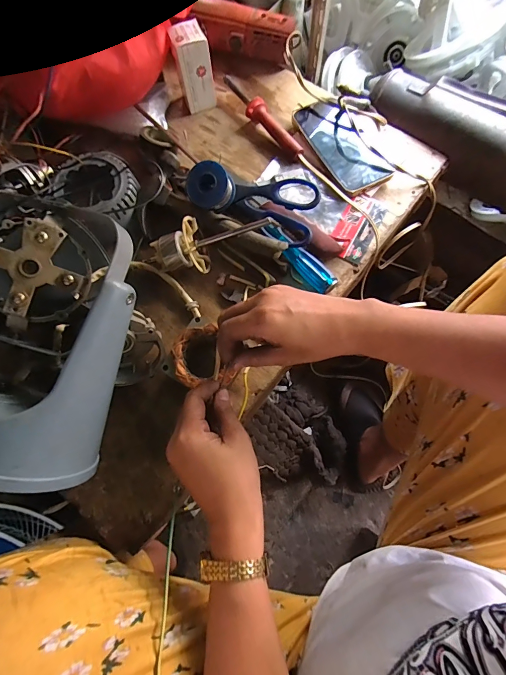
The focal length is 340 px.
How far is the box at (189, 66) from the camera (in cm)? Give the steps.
Opposite edges: (182, 21), (206, 110)
Physical span across the view ≈ 13.1 cm
Span in the image = √((206 - 182)² + (110 - 21)²) = 92 px
Distance = focal length × physical span / span in the image = 340 × 13.1 / 92 = 48.4 cm
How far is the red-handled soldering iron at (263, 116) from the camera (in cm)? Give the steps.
Opposite edges: (227, 75), (296, 158)
Physical span across the view ≈ 15.8 cm
Span in the image = √((296 - 227)² + (158 - 75)²) = 108 px
Distance = focal length × physical span / span in the image = 340 × 15.8 / 108 = 49.7 cm
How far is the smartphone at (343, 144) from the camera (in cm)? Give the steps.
Opposite edges: (305, 106), (375, 187)
Physical span across the view ≈ 15.3 cm
Span in the image = √((375 - 305)² + (187 - 106)²) = 107 px
Distance = focal length × physical span / span in the image = 340 × 15.3 / 107 = 48.6 cm
